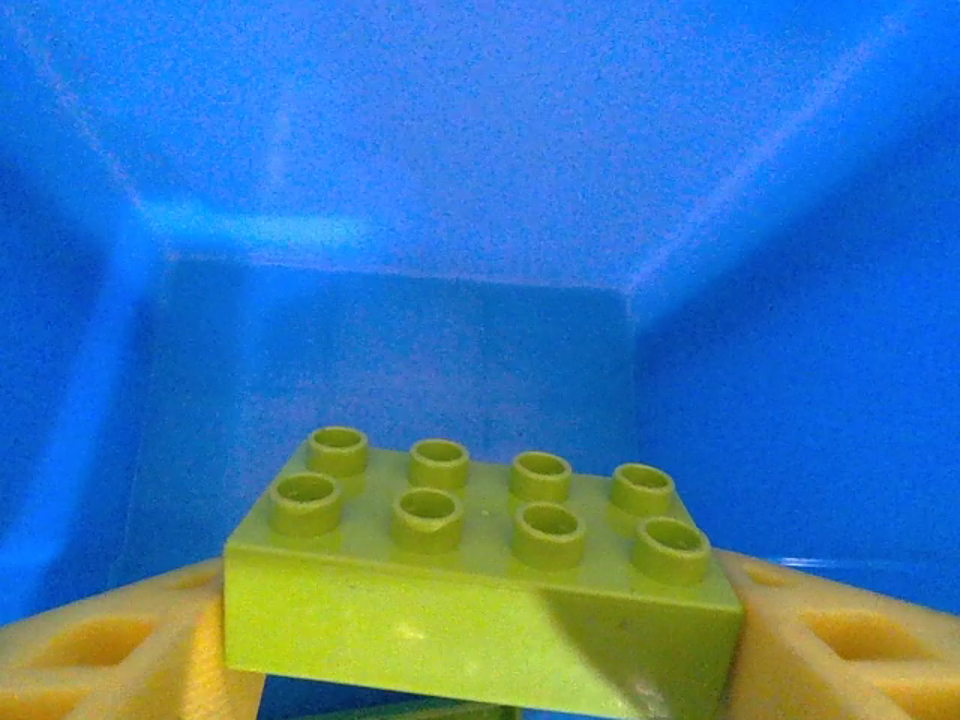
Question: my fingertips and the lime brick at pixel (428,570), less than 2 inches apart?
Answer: Yes

